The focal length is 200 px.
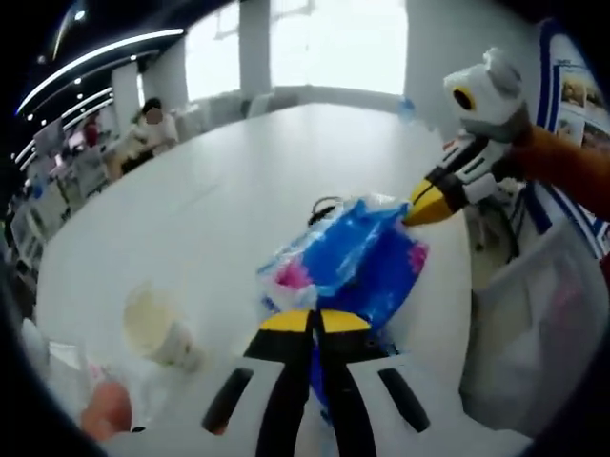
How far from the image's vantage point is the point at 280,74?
2.175 metres

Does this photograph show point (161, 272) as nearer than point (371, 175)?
Yes

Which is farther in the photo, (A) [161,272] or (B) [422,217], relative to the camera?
(A) [161,272]

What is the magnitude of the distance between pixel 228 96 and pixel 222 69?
3.959 ft

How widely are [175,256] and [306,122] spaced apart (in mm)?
949

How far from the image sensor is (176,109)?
2238mm

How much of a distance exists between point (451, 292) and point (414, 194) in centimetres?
17.0

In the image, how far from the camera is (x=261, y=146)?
682mm

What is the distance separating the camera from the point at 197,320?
204mm

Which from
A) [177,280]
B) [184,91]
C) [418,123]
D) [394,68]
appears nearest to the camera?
[177,280]

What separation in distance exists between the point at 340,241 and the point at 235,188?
36.0cm

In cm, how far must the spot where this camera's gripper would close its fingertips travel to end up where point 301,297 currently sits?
0.6

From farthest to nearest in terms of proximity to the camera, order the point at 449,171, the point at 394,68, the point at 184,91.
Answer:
the point at 184,91, the point at 394,68, the point at 449,171

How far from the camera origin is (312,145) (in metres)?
0.679

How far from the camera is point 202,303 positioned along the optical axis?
0.734 ft

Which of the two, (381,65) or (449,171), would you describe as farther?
(381,65)

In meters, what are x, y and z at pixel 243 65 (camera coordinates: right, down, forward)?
(-1.058, -2.414, 2.243)

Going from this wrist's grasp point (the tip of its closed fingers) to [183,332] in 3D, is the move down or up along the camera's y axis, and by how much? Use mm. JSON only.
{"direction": "down", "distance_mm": 56}

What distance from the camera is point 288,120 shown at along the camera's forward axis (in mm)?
1050

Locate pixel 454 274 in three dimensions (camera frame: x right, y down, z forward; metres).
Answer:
(0.223, 0.081, 0.256)

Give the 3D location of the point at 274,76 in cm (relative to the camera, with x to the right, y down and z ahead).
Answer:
(-52.6, -203.5, 222.6)

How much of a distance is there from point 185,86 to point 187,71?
338mm

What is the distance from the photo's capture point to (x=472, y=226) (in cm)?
144.5

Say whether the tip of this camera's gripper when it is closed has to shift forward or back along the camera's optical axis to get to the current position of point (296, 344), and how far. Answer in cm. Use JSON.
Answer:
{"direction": "back", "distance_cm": 5.0}

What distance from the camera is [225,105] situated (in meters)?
2.032

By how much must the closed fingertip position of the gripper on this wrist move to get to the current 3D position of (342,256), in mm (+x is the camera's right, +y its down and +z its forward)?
(26, -25, 32)

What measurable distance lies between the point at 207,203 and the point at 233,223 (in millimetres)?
110
